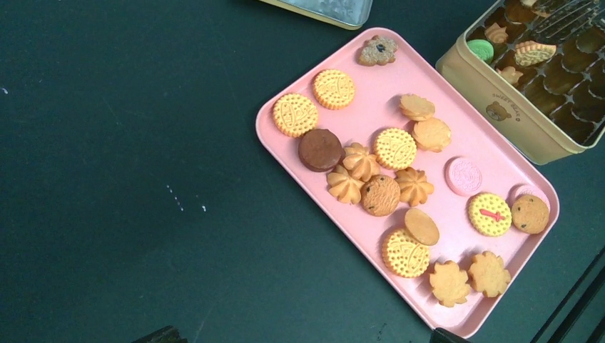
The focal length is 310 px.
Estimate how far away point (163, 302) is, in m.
0.272
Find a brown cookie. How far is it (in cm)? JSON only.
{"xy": [530, 209], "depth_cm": 33.5}
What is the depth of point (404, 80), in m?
0.372
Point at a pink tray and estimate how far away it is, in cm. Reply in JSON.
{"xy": [406, 76], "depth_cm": 37.3}
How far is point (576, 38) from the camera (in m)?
0.376
